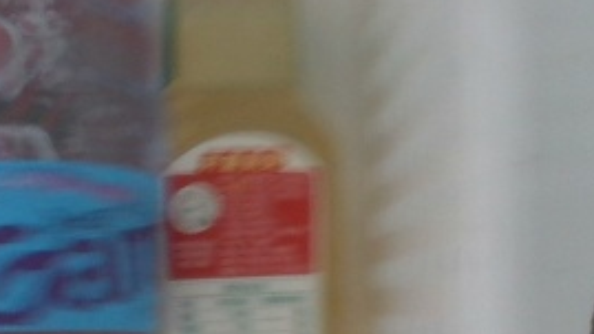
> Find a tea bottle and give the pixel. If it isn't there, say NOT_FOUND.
(x=250, y=259)
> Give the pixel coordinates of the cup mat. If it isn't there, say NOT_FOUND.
NOT_FOUND
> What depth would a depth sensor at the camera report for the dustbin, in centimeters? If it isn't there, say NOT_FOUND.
NOT_FOUND
